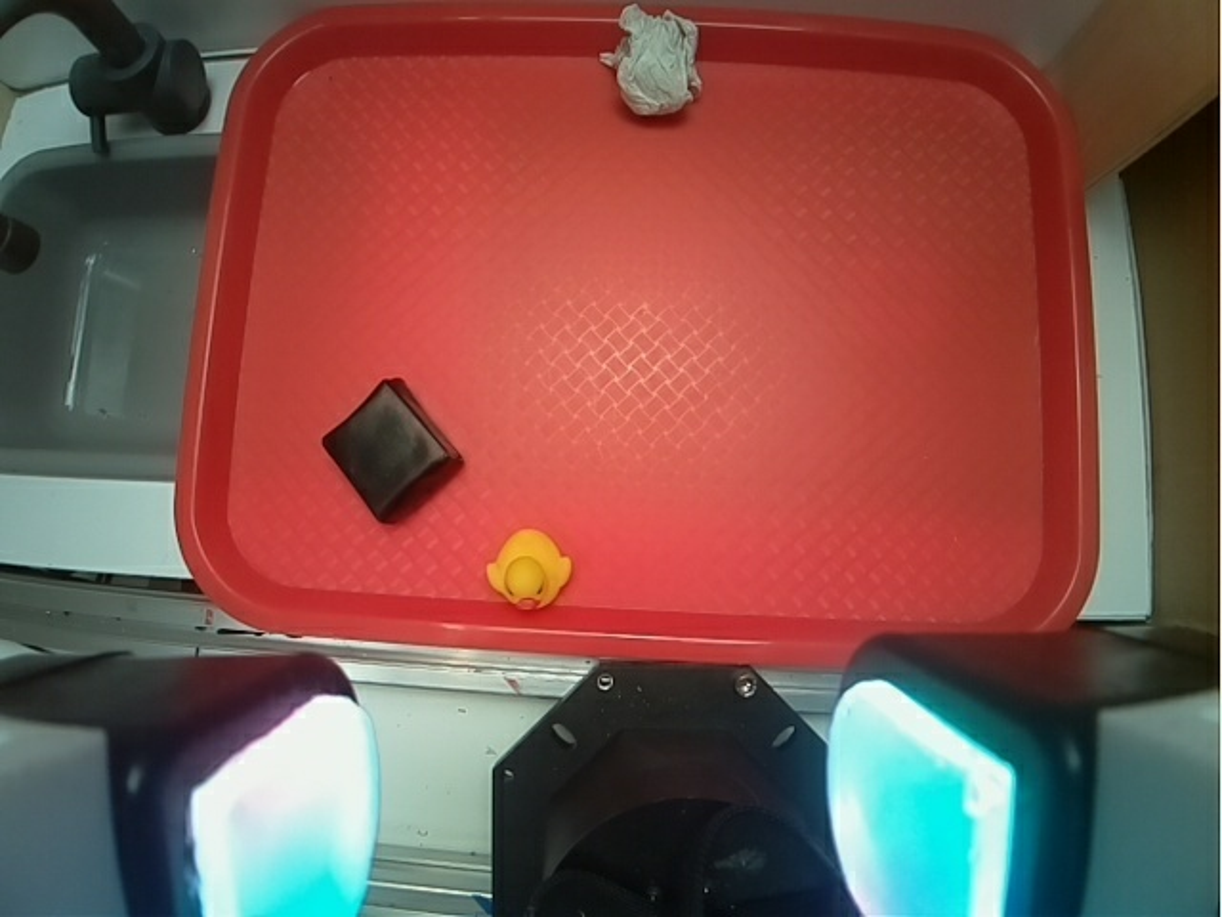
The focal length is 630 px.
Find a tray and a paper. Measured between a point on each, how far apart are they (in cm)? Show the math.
Tray: at (753, 344), depth: about 27.1 cm
Paper: at (652, 62), depth: about 27.1 cm
Gap across the image: about 13.4 cm
Depth gap = 27.1 - 27.1 = 0.0 cm
Distance = sqrt(gap across the image^2 + depth gap^2) = sqrt(13.4^2 + 0.0^2) = 13.4 cm
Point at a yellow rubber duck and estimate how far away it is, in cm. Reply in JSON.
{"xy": [531, 572], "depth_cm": 24.8}
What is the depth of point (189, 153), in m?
0.299
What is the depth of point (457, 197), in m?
0.280
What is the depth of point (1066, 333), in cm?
25.9
